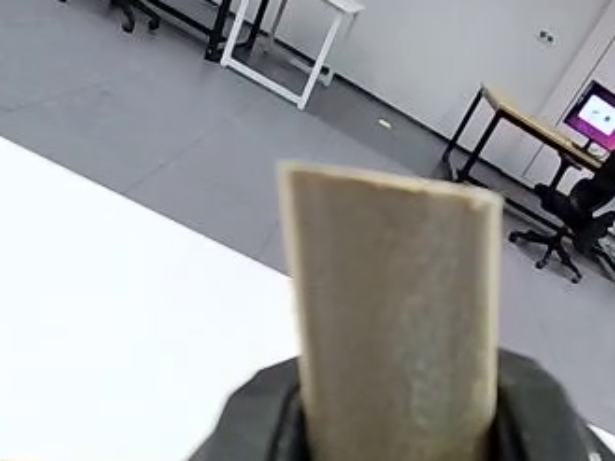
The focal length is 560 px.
How far from the camera would you say the spot at column 408, row 348 is (cm)? Roughly is fine. Say it as you would aloud.
Answer: six centimetres
Can you measure the spot at column 318, row 187 to the spot at column 408, row 348 (cm)? Roughly is fine. Say it as you would aloud.
Answer: two centimetres
Along the viewing direction, how far away is the spot at column 268, row 415 (cm)? Roughly is fine. Say it as you would aloud.
Answer: seven centimetres
What's the 3D distance the spot at column 268, row 415 to the spot at column 481, row 196 (cm)? Roughly is fine. Say it as you would aloud.
Answer: four centimetres
quick q: the spot at column 378, row 228 under 3 centimetres from the cam? Answer yes or no.
Answer: no
From where this photo was taken, how far away is the spot at column 397, row 206 (cm)? Roughly is fine. Say it as you would aloud.
Answer: six centimetres
What distance separates the spot at column 380, row 349 from the camera (cm)? Roughly is fine. Say it as you would aloud.
Answer: six centimetres
What's the camera depth reading for the spot at column 318, row 187 (cm)? Roughly is fine. Say it as you would aloud.
Answer: six centimetres
